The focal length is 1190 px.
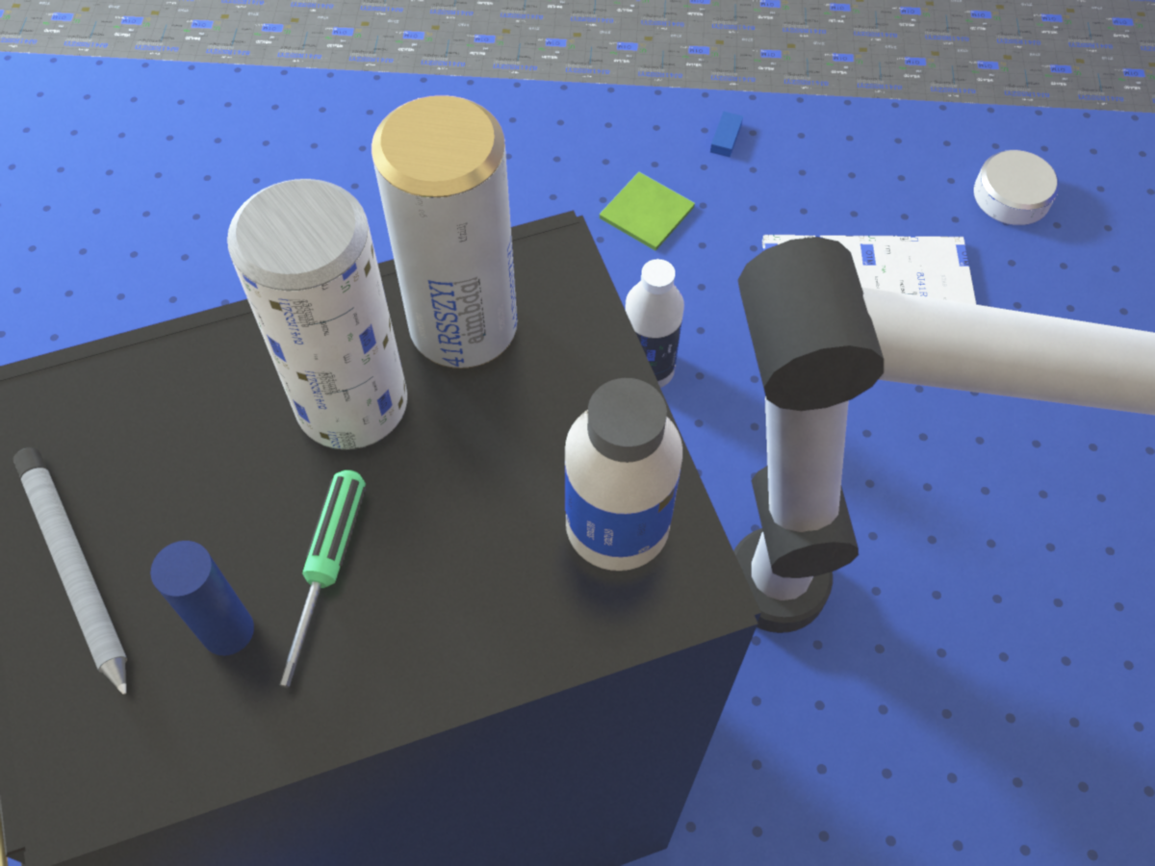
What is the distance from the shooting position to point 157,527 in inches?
21.05

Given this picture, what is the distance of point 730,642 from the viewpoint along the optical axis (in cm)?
52.4

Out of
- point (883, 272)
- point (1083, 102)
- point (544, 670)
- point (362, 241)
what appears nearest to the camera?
point (362, 241)

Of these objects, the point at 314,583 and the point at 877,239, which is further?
the point at 877,239

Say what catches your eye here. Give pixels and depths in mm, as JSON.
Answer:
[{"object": "can", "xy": [449, 227], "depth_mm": 479}]

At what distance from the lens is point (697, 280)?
1279mm

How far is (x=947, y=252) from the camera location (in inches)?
50.60

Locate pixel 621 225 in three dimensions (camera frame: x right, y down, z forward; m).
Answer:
(0.048, -0.228, 1.305)

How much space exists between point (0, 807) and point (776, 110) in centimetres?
115.7

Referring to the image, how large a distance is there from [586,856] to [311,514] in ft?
1.533

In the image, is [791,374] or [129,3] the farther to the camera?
[129,3]

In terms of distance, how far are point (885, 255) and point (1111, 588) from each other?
41.3 centimetres

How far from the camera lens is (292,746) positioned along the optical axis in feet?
1.600

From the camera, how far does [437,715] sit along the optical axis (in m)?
0.494

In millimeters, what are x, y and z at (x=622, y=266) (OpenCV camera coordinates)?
(49, -181, 1287)

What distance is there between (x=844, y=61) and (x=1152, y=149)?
1.193 meters

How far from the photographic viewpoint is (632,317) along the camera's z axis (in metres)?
1.117

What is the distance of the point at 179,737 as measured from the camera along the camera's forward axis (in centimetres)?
48.9
